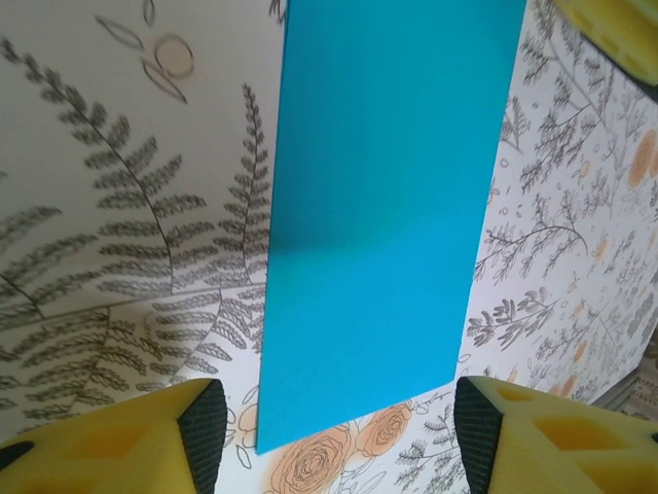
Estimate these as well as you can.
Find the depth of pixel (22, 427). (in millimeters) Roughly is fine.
82 mm
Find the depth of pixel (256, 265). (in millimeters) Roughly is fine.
105 mm
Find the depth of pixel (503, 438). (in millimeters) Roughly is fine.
68 mm
